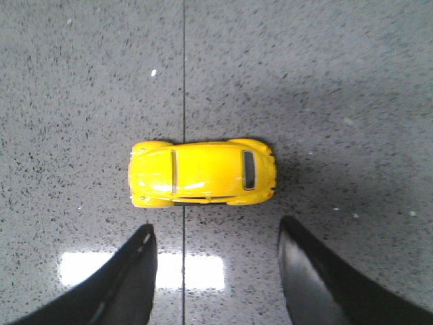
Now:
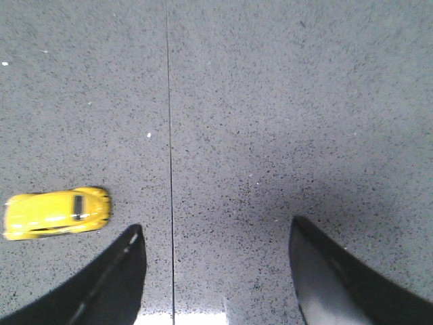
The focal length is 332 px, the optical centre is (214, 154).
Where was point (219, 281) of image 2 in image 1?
[247, 288]
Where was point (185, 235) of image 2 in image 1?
[202, 221]
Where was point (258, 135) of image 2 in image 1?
[315, 80]
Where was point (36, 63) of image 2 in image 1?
out of view
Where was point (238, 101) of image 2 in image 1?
[288, 27]
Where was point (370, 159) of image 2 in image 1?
out of view
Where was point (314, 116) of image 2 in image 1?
[403, 56]
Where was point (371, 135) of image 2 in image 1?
out of view
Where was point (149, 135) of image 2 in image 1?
[154, 71]
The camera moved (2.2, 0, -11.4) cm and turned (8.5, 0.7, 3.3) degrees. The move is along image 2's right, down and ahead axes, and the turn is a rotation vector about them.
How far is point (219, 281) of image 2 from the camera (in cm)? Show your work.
In image 1: (247, 288)
Lens distortion: small
Without the rotation = (247, 288) rotated by (-8.5, -0.7, -3.3) degrees = (255, 347)
Shift in y = 347 - 281 = 66 px
Pixels from centre = 347 - 154 = 193 px
Depth = (focal length × move down - pixels from centre × move ahead) / shift = (332 × 0 - 193 × (-11.4)) / 66 = (0 - (-2200.2)) / 66 = 2200.2 / 66 = 33.3 cm
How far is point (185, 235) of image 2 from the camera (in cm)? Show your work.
In image 1: (202, 221)
Lens distortion: small
Without the rotation = (202, 221) rotated by (-8.5, -0.7, -3.3) degrees = (203, 275)
Shift in y = 275 - 235 = 40 px
Pixels from centre = 275 - 154 = 121 px
Depth = (focal length × move down - pixels from centre × move ahead) / shift = (332 × 0 - 121 × (-11.4)) / 40 = (0 - (-1379.4)) / 40 = 1379.4 / 40 = 34.5 cm
